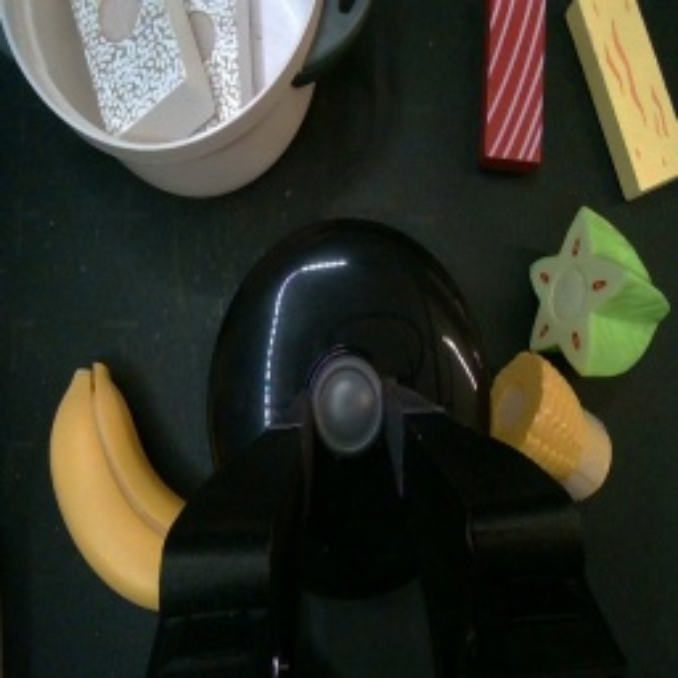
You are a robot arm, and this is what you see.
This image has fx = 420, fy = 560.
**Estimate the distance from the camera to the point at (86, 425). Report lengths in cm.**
about 16 cm

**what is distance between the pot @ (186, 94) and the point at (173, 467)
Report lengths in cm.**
about 12 cm

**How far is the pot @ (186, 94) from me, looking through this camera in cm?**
about 15 cm

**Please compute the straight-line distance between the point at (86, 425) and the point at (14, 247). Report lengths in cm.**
about 9 cm

